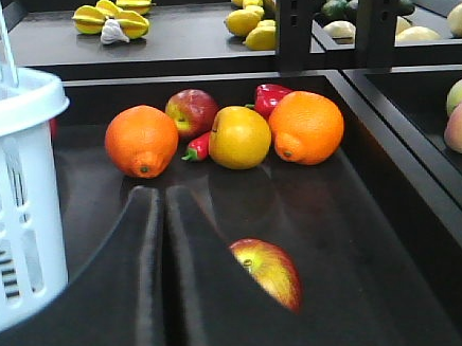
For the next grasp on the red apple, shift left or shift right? right
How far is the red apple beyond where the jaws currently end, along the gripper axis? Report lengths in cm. 22.3
